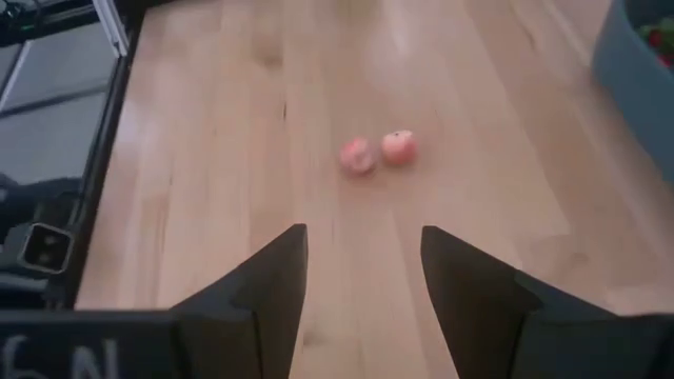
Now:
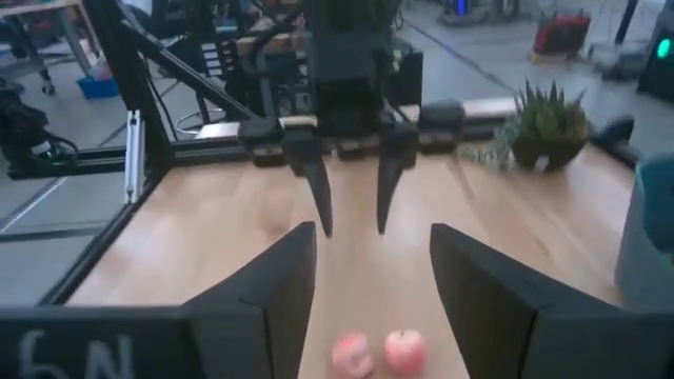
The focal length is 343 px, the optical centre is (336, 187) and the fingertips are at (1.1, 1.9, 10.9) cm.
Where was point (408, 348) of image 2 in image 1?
[401, 145]
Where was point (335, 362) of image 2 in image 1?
[342, 161]
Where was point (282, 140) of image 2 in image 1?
out of view
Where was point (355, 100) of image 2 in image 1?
out of view
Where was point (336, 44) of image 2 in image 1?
out of view
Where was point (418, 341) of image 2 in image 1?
[409, 138]
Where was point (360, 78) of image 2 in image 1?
out of view
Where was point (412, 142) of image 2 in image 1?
out of view
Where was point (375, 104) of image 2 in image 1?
out of view
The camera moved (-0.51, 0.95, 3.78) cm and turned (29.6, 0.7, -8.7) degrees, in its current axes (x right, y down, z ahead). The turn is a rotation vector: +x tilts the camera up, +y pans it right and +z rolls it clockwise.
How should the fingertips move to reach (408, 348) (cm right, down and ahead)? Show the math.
Same point in image 1: (401, 145)
Lens distortion: small
Without the rotation = (401, 145) rotated by (-29.6, -0.7, 8.7) degrees = (393, 341)
Parallax in x = 393 - 408 = -15 px
Pixels from centre = 393 - 336 = 57 px
Depth = (focal length * move right - pixels from centre * move ahead) / parallax = (343 * (-0.51) - 57 * 3.78) / (-15) = (-174.93 - 215.46) / (-15) = -390.39 / (-15) = 26.0 cm
Right of the camera = (x - centre x) * depth / focal length = (408 - 336) * 26.0 / 343 = 5.5 cm
Down from the camera = (y - centre y) * depth / focal length = (348 - 187) * 26.0 / 343 = 12.2 cm
Offset = (right, down, depth) - fingertips = (5.5, 12.2, 26.0) - (1.1, 1.9, 10.9) = (4.4, 10.3, 15.1) cm
Would the fingertips close on that exact spot? no
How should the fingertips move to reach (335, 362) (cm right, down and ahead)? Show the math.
Same point in image 1: (342, 161)
Lens distortion: small, but the parallax is too slight for a reliable depth
Depth ~ 27.2 cm
Right of the camera = (x - centre x) * depth / focal length = (335 - 336) * 27.2 / 343 = -0.1 cm
Down from the camera = (y - centre y) * depth / focal length = (362 - 187) * 27.2 / 343 = 13.9 cm
Offset = (right, down, depth) - fingertips = (-0.1, 13.9, 27.2) - (1.1, 1.9, 10.9) = (-1.2, 12.0, 16.3) cm
Would the fingertips close on that exact spot? no
